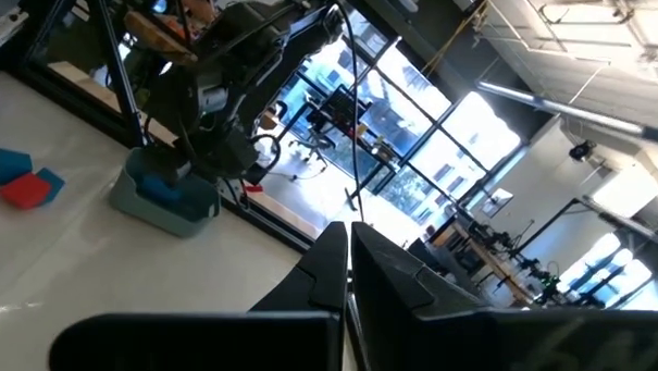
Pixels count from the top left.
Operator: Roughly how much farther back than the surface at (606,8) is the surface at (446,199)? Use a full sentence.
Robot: Taking the surface at (606,8) as the reference, the surface at (446,199) is farther away by 2.12 meters.
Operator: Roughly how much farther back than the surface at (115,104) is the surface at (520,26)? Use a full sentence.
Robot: Taking the surface at (115,104) as the reference, the surface at (520,26) is farther away by 3.38 meters.
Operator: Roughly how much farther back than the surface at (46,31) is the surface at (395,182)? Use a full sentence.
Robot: Taking the surface at (46,31) as the reference, the surface at (395,182) is farther away by 4.49 meters.
